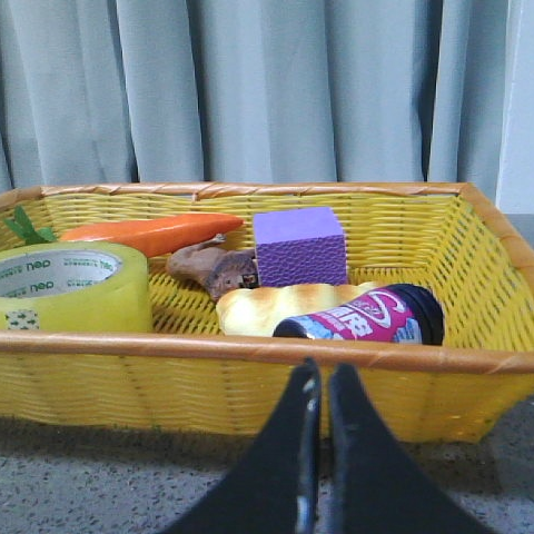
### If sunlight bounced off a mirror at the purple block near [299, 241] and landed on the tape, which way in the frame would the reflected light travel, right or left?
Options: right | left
left

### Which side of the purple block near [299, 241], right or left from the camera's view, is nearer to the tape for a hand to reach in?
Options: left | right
left

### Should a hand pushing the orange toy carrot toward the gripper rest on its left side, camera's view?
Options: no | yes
yes

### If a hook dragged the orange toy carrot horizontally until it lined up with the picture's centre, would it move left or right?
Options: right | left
right

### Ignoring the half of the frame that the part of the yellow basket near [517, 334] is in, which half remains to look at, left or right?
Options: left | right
left

